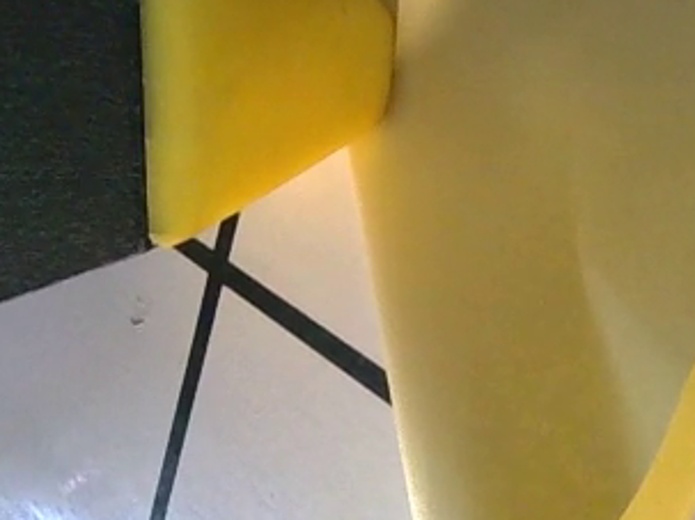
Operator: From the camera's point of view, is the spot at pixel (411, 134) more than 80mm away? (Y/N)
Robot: Y
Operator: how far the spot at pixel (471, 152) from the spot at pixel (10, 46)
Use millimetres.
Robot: 52
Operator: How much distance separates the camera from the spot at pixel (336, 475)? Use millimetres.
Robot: 130
